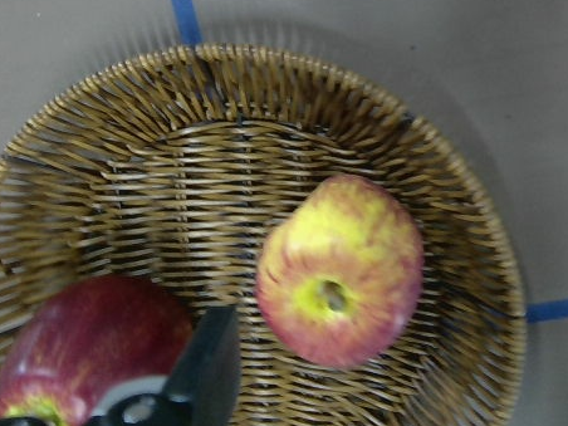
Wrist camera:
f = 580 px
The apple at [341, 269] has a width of 0.070 meters.
